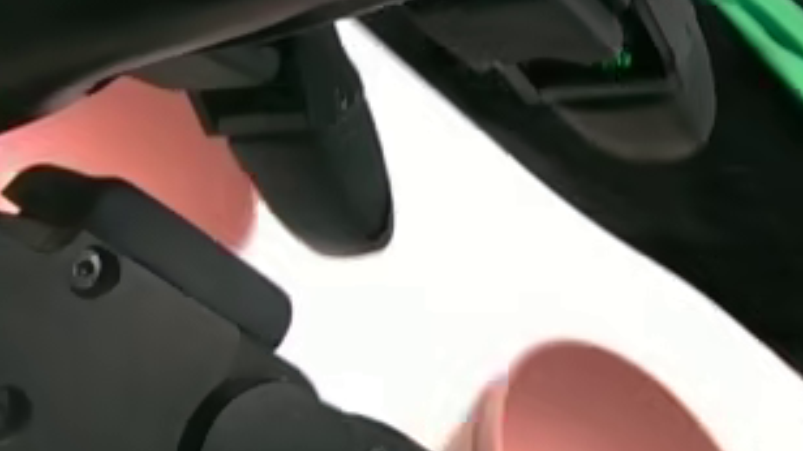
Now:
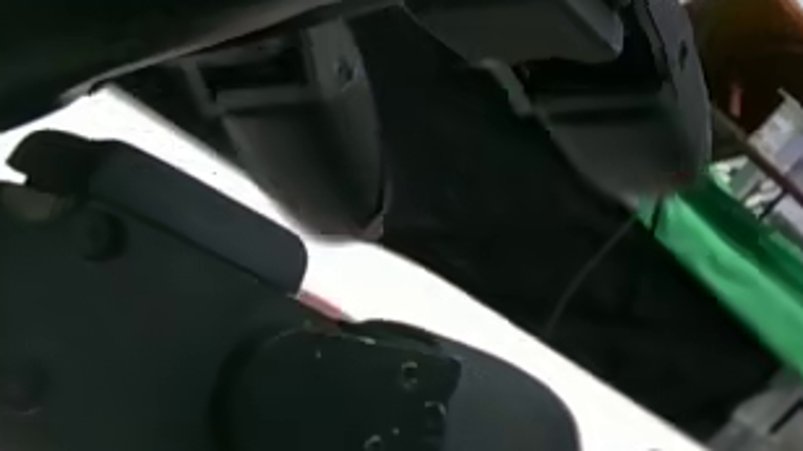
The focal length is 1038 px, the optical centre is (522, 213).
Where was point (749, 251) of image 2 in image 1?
out of view
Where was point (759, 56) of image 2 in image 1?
out of view
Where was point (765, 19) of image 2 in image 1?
out of view
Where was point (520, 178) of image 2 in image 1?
out of view
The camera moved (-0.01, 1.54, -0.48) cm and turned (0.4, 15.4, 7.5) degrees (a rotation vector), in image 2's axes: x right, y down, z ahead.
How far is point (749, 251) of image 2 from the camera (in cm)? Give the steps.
Same point in image 1: out of view, so can't triangulate
Depth by eye ≈ 118.2 cm
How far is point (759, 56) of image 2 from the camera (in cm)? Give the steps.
Same point in image 1: out of view, so can't triangulate
Depth by eye ≈ 123.9 cm
